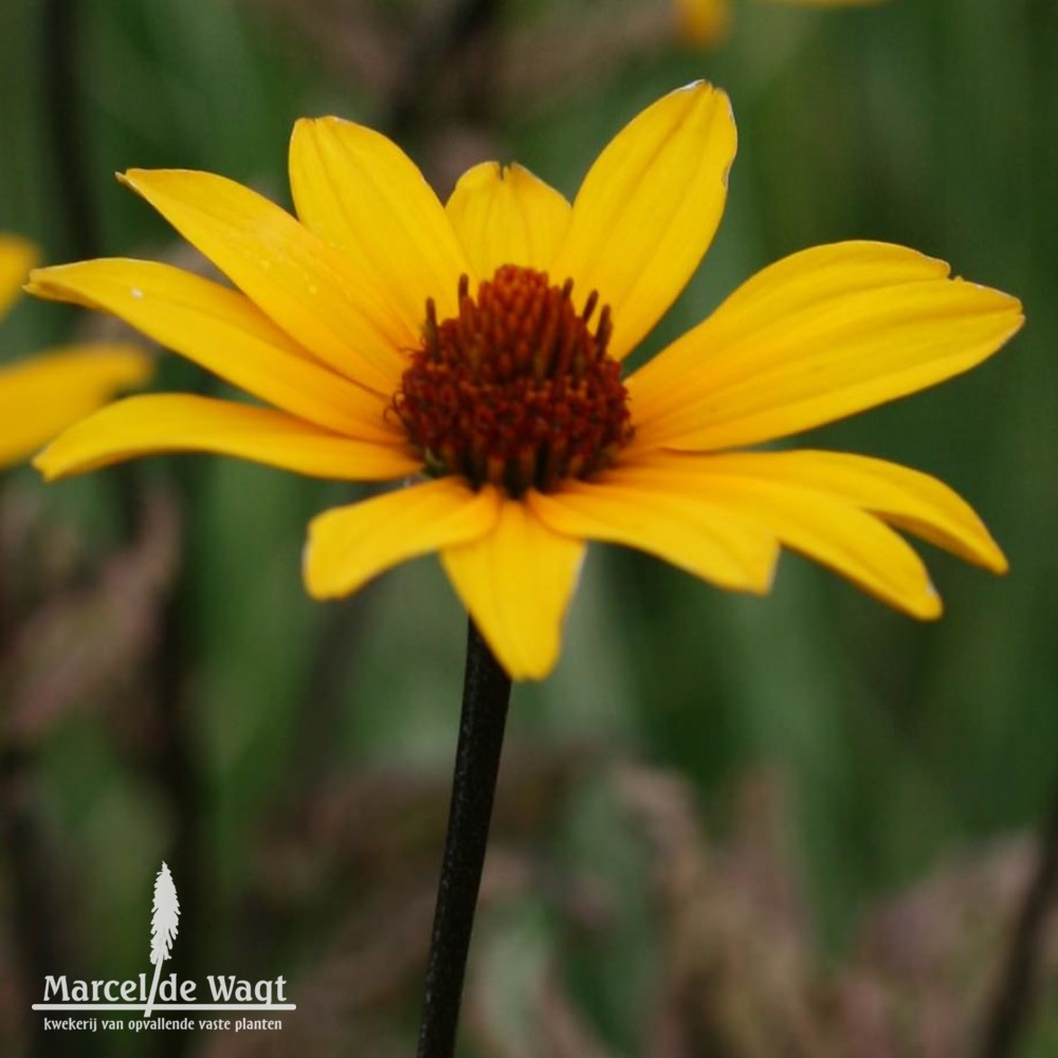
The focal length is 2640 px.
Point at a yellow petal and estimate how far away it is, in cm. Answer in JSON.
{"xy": [818, 347], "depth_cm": 19.6}
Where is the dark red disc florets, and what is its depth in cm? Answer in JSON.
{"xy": [515, 387], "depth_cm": 19.7}
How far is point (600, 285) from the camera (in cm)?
20.9
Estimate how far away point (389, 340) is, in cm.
20.3
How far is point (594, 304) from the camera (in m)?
0.205
